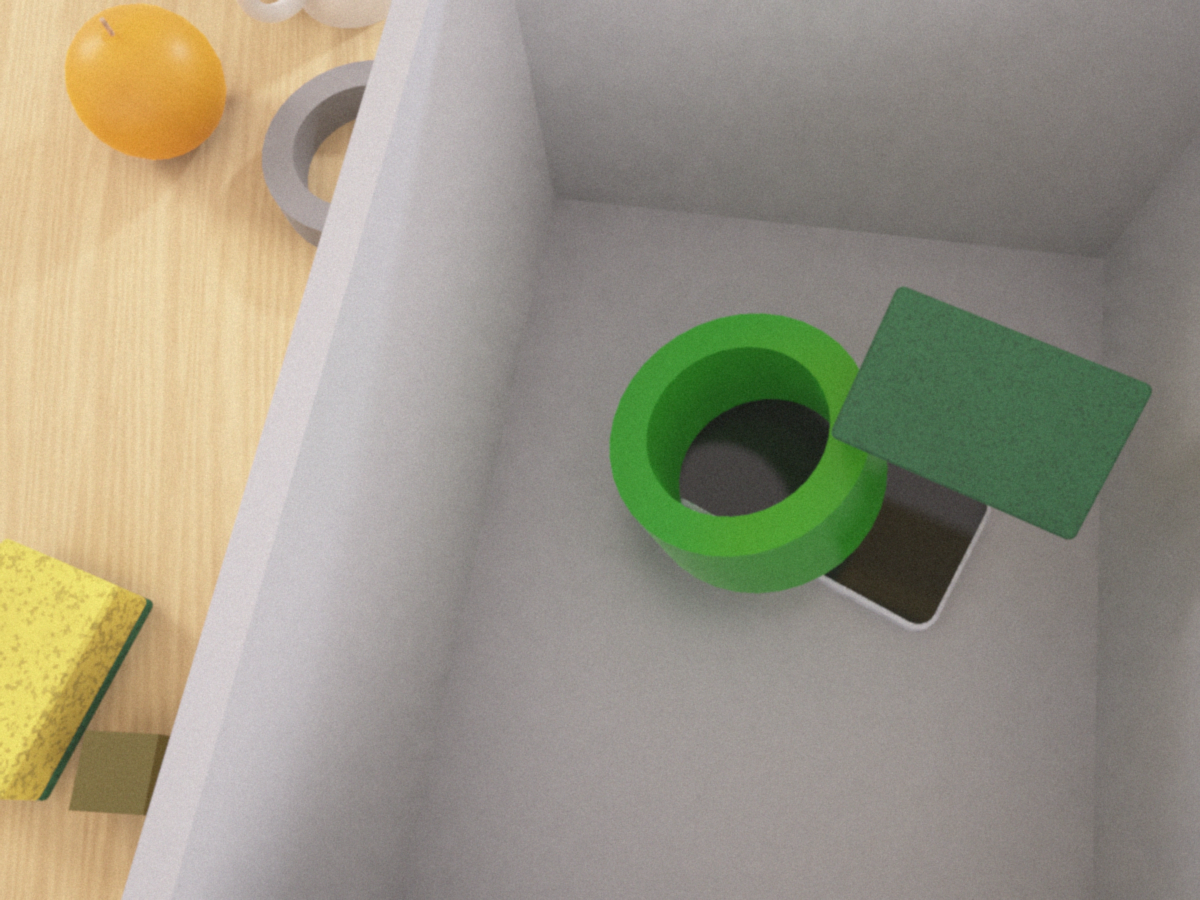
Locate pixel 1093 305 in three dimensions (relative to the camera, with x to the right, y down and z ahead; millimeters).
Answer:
(239, -70, 500)

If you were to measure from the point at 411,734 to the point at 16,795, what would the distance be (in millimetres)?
176

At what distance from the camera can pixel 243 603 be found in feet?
0.837

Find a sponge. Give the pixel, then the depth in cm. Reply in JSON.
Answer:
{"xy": [990, 412], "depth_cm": 35.5}

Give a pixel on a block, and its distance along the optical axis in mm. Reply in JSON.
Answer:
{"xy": [118, 772], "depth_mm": 429}

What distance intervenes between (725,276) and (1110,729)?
0.267 m

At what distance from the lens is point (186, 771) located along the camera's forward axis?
0.242m

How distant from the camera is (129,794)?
42.6 cm

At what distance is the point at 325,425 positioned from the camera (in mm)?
283

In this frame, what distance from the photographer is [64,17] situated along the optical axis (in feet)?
2.015

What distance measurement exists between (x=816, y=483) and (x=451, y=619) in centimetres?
17.0

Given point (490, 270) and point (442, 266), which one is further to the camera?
point (490, 270)

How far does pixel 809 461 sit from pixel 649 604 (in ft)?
0.324

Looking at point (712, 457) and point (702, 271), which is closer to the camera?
point (712, 457)

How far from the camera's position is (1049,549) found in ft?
1.515

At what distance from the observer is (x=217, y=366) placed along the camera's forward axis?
527 millimetres

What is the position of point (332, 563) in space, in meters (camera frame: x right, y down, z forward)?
(-0.078, 0.033, 0.302)

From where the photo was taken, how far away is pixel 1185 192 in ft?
1.378

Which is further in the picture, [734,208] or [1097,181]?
[734,208]
